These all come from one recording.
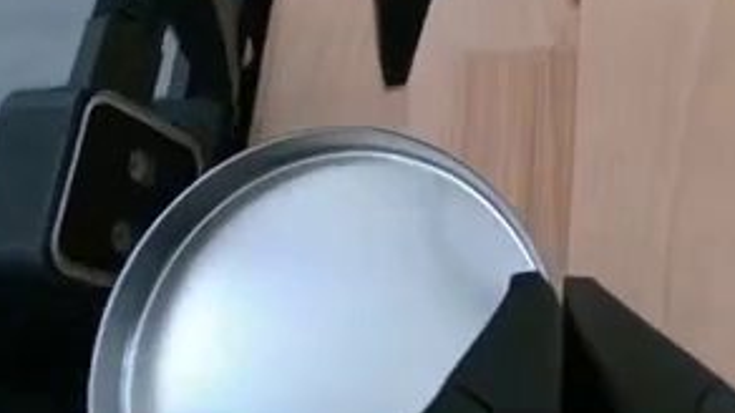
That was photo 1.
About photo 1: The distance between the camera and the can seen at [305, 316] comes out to 128 mm.
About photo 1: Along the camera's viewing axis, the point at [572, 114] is 211 mm out.
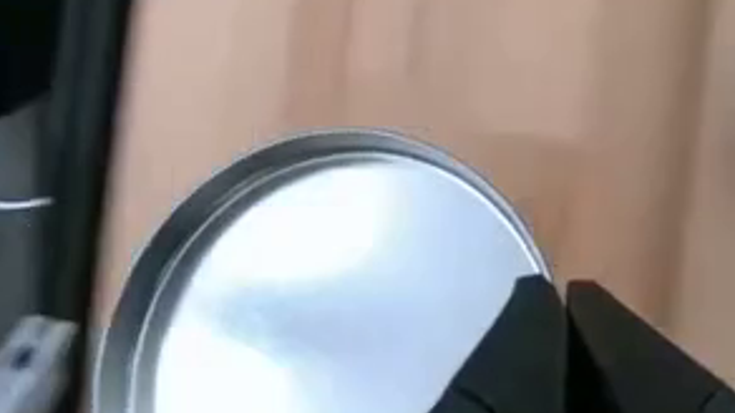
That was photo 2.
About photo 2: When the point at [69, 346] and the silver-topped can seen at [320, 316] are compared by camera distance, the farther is the point at [69, 346].
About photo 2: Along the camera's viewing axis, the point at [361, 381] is 125 mm out.
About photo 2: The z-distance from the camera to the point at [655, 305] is 302 mm.
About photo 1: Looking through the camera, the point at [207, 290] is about 134 mm away.
